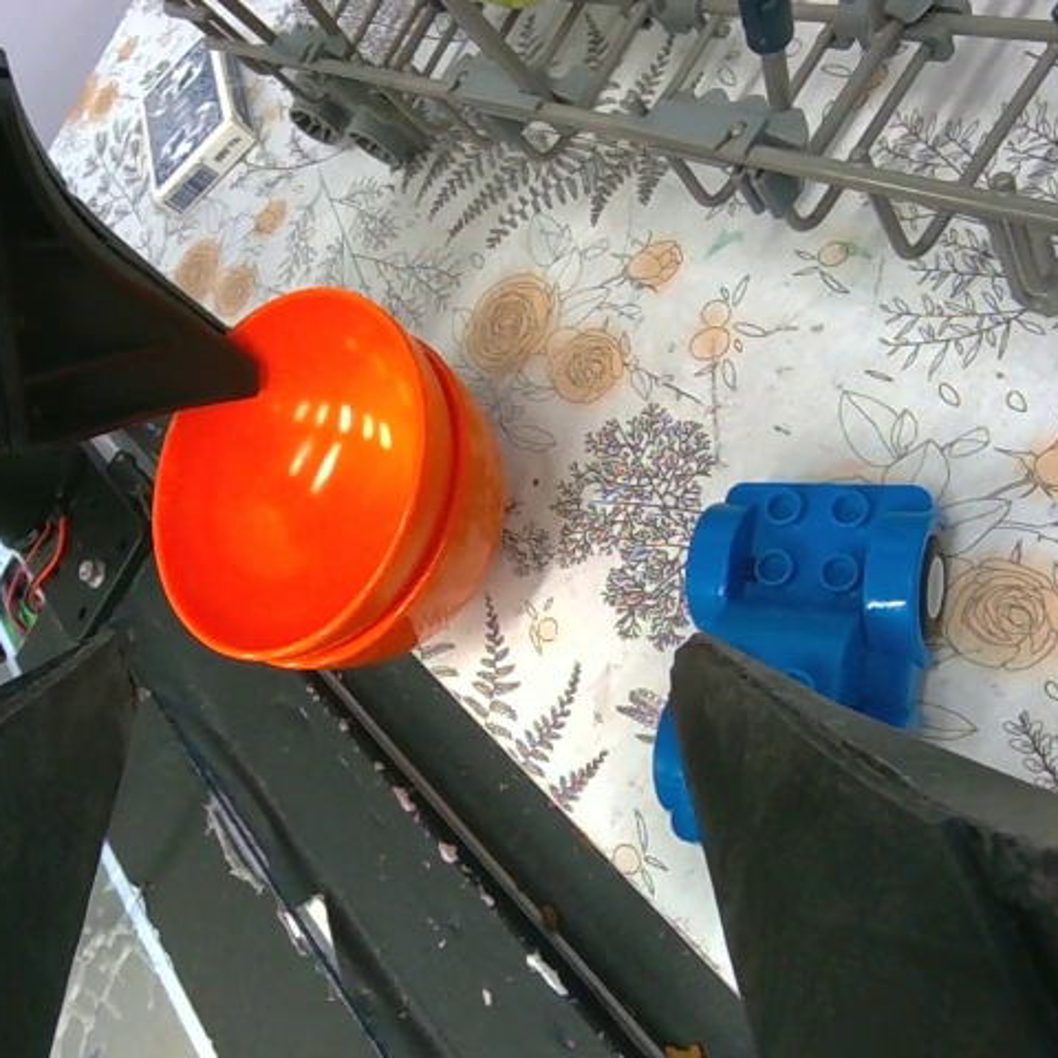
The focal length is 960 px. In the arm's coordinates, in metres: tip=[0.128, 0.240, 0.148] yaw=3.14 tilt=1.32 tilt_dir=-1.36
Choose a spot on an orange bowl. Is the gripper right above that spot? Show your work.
Orange bowl: at (307, 472)
Going straight down, the gripper lands at: (750, 755)
Gap right in the picture ≈ -0.124 m
Gap up in the picture ≈ 0.103 m
Picture right, in the arm's axes = (cos(yaw), sin(yaw)) = (cos(3.14), sin(3.14)) = (-1.000, 0.002)
Picture up, in the arm's axes = (-sin(yaw), cos(yaw)) = (-0.002, -1.000)
Move = gap right × picture right + gap up × picture up = -0.124 × (-1.000, 0.002) + 0.103 × (-0.002, -1.000) = (0.124, -0.103) m
New position = tip + move = (0.128, 0.240) + (0.124, -0.103) = (0.252, 0.137) m
Distance to move = √(0.124² + (-0.103)²) = 0.161 m
Lined up (within 0.02 m)? 0.161 ≥ 0.02, so no
